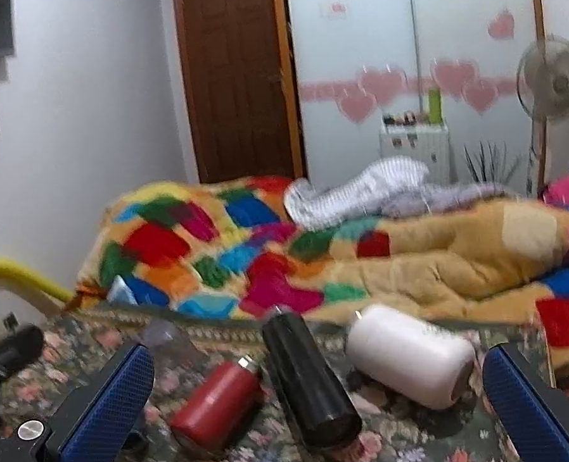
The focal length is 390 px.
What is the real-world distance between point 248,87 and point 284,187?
1.775 metres

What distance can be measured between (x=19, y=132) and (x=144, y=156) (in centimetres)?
112.4

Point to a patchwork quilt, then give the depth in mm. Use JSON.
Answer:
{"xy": [327, 249], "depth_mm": 932}

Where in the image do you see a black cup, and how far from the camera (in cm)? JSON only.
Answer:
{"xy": [311, 392], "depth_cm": 36.6}

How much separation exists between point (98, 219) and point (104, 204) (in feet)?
0.366

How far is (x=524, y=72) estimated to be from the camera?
141.9 centimetres

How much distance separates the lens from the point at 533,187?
6.355ft

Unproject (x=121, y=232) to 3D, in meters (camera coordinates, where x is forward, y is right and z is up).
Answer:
(0.971, -0.428, -0.003)

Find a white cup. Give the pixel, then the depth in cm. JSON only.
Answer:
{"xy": [412, 363], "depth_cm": 36.7}

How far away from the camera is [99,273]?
3.122 feet

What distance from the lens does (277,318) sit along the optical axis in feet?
1.588

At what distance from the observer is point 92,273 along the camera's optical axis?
97.0 cm

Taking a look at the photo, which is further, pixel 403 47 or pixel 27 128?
pixel 403 47

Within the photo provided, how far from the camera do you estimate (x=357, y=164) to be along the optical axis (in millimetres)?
2277

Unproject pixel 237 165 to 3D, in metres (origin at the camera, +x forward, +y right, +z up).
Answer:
(3.034, -0.372, 0.512)

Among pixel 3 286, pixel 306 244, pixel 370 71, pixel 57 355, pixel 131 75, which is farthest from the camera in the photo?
pixel 131 75

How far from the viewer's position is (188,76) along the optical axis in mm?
2821

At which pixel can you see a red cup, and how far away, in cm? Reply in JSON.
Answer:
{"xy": [218, 411], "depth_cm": 37.5}

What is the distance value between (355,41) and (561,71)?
44.72 inches

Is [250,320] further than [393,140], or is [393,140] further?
[393,140]

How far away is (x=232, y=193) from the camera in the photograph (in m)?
1.261
